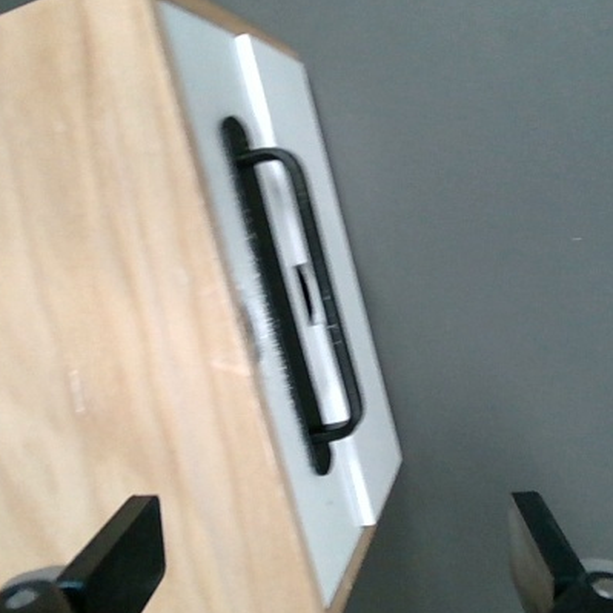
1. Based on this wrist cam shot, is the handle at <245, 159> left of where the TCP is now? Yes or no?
Yes
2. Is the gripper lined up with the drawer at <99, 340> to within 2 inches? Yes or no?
No
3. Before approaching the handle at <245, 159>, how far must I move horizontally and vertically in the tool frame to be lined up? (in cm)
Left 5.8 centimetres, up 12.7 centimetres
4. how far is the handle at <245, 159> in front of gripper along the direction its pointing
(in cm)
Roughly 16.1 centimetres
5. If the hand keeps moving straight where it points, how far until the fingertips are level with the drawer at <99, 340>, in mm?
Roughly 140 millimetres
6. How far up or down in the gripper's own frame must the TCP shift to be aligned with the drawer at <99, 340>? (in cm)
Up 3.4 centimetres
